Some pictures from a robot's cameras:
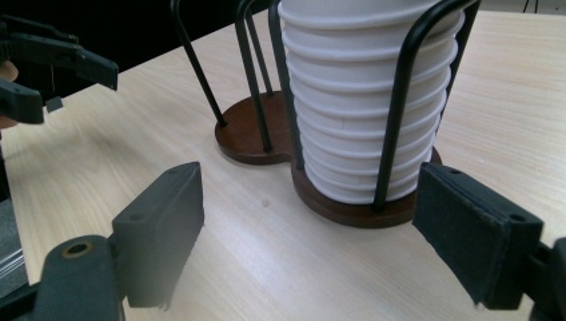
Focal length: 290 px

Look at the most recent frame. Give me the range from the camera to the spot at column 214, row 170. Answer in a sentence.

The z-distance from the camera to the spot at column 214, row 170 is 9.9 inches.

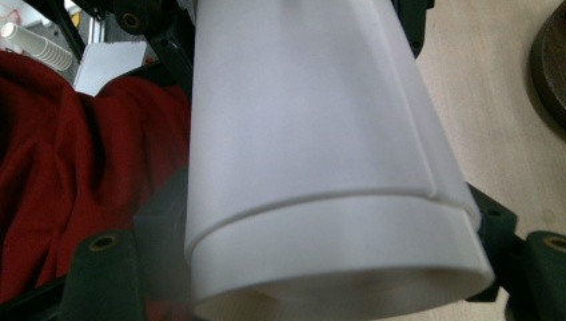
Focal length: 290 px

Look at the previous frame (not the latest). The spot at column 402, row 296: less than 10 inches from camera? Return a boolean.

true

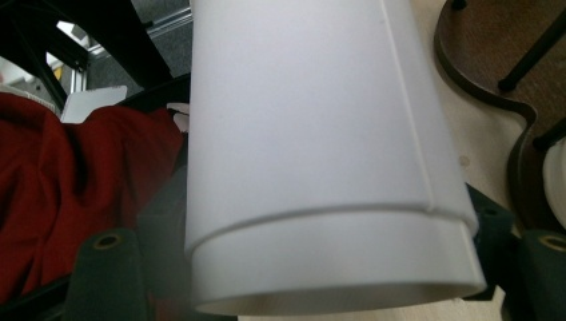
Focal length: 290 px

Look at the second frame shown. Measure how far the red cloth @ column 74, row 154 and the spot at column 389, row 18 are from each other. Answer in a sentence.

Measured point to point, the red cloth @ column 74, row 154 and the spot at column 389, row 18 are 9.8 inches apart.

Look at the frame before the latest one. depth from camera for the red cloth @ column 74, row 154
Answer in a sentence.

The red cloth @ column 74, row 154 is at a depth of 9.0 inches.

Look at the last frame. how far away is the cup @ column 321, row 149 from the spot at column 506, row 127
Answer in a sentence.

The 3D distance between the spot at column 506, row 127 and the cup @ column 321, row 149 comes to 6.6 inches.

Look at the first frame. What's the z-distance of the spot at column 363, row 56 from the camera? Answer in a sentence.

The distance between the lens and the spot at column 363, row 56 is 4.6 inches.

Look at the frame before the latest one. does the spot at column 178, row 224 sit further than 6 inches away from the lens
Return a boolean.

false

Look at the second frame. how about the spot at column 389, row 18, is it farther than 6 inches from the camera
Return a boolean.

false

